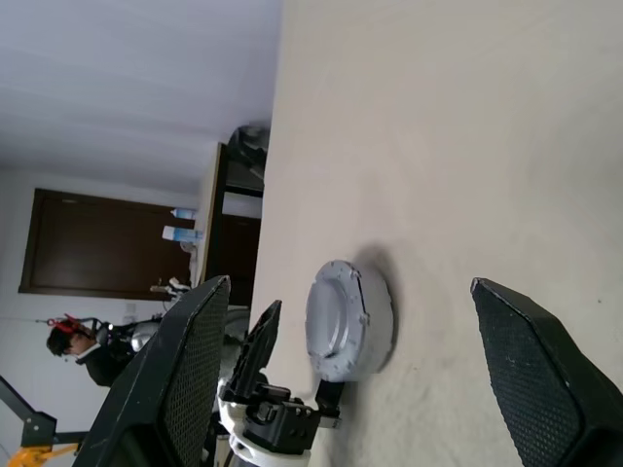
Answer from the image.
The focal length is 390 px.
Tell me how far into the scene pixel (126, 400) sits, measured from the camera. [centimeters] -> Pixel (126, 400) has a depth from the camera of 6.2 cm.
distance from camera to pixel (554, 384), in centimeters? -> Seen from the camera, pixel (554, 384) lies at a depth of 6.9 cm.
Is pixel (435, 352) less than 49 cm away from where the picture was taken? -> yes
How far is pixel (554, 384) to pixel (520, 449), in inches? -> Going straight from pixel (554, 384) to pixel (520, 449) covers 0.7 in.
